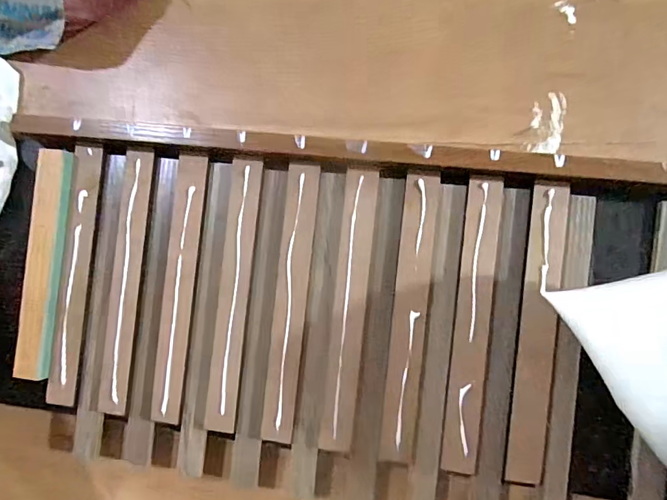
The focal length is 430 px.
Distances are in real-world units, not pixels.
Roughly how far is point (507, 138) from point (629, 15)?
4.09 inches

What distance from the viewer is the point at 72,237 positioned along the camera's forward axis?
27.5 centimetres

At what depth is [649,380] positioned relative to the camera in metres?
0.20

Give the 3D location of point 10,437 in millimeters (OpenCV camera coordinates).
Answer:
(-236, 137, 303)

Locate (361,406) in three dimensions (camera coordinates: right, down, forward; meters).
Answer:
(0.016, 0.095, 0.262)

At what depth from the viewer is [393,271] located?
26.6 centimetres

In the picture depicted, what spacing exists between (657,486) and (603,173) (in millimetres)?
180

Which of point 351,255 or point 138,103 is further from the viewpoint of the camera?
point 138,103

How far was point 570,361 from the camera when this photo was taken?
25.8cm

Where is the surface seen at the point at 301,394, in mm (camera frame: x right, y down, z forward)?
(-20, 89, 266)

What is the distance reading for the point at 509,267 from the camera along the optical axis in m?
0.26

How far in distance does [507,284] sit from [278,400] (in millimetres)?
155

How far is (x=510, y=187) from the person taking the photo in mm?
264

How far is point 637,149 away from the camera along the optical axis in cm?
27.8

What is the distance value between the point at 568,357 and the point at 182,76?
1.009ft

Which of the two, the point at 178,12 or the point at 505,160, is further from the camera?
the point at 178,12

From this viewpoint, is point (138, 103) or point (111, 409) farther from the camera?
point (138, 103)

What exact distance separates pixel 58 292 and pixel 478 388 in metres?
0.27

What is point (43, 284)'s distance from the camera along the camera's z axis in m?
0.27

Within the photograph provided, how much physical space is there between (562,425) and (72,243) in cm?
32.3

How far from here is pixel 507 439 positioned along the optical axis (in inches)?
10.31
